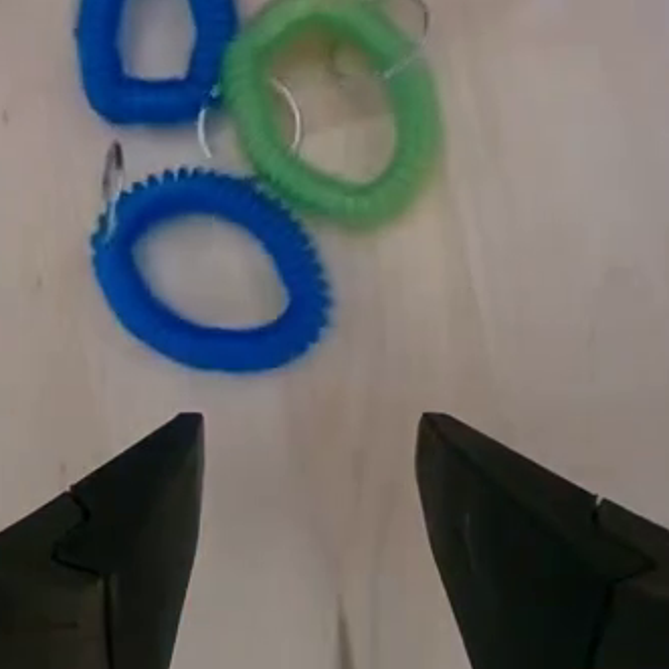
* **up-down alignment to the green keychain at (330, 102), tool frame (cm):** 5.4 up
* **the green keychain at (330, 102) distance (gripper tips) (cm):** 8.6
